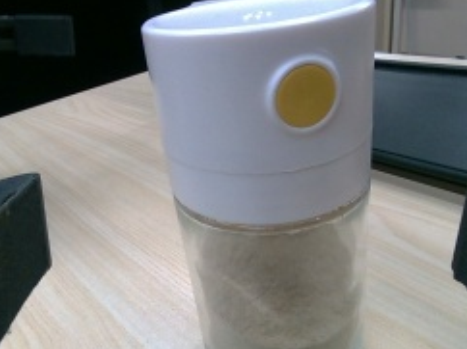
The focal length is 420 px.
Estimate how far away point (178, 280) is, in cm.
20.2
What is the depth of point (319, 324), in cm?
12.0
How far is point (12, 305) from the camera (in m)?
0.080
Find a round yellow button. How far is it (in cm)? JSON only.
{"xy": [302, 95], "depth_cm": 8.5}
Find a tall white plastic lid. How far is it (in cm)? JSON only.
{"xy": [261, 95], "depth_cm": 8.5}
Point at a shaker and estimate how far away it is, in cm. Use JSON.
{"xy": [267, 187], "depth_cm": 9.5}
